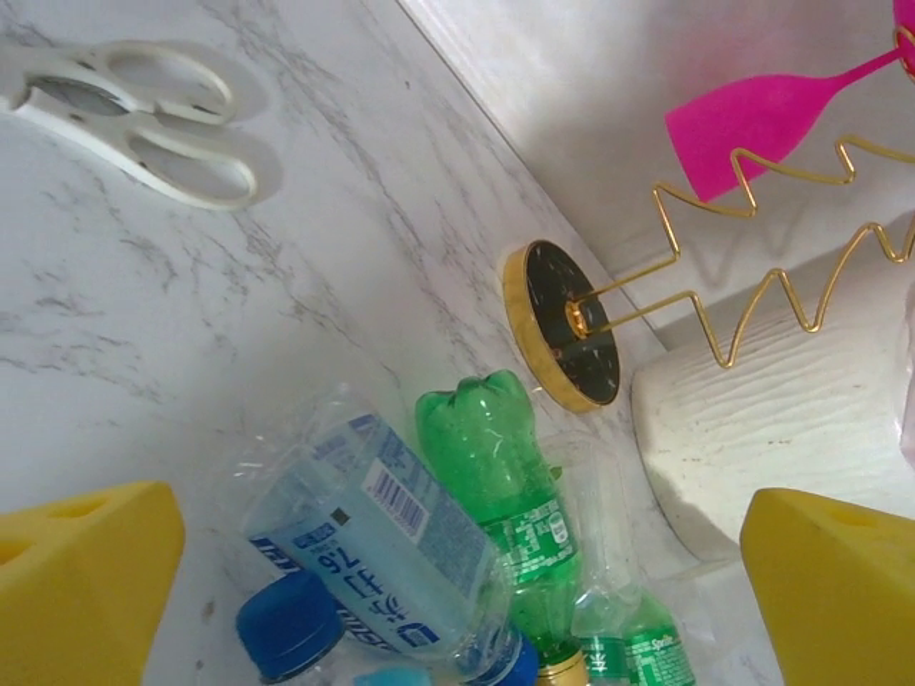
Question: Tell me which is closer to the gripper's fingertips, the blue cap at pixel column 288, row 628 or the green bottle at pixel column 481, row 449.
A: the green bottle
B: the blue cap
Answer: B

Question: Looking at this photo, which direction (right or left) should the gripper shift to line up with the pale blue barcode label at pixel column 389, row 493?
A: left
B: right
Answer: A

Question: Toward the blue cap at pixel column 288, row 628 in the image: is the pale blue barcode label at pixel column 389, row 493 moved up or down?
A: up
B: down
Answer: B

